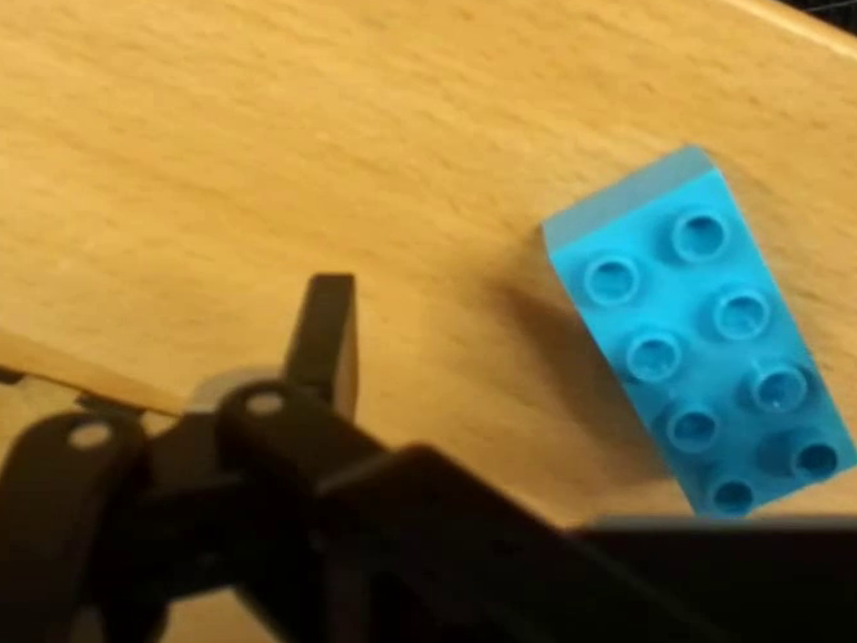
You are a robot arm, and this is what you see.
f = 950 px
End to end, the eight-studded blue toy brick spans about 6.5 cm.
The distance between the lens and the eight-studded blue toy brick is 16.3 cm.
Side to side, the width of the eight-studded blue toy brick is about 3.1 cm.
